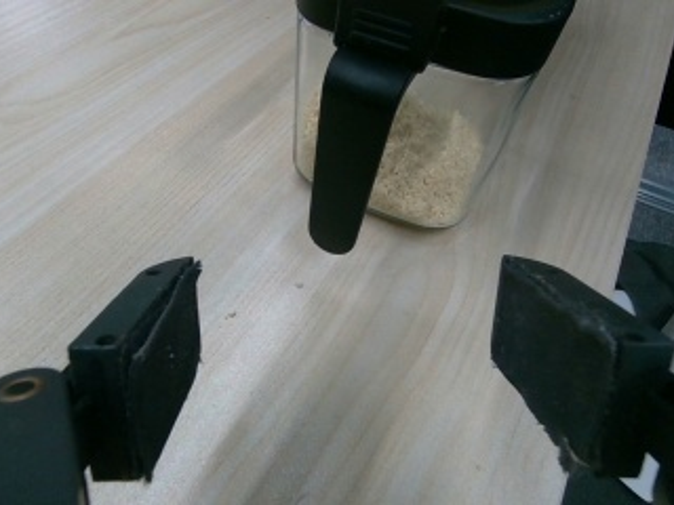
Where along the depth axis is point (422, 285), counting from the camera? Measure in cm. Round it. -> 16 cm
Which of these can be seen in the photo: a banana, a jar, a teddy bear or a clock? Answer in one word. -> Jar
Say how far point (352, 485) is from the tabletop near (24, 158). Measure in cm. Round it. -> 18 cm
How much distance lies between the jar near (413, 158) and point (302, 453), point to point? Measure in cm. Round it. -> 10 cm
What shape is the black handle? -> It is a long, flat strip with a rounded lower end.
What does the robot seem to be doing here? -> Reaching to grasp something by its handle
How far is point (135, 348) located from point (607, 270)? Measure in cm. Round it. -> 17 cm
